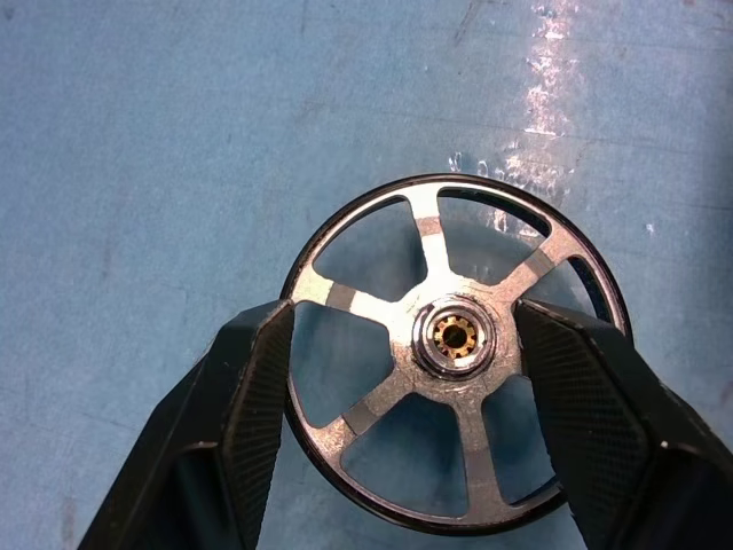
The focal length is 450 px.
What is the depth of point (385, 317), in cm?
10.3
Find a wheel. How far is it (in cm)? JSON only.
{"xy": [454, 340], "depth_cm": 10.0}
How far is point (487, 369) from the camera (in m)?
0.096
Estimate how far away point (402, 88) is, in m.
0.155
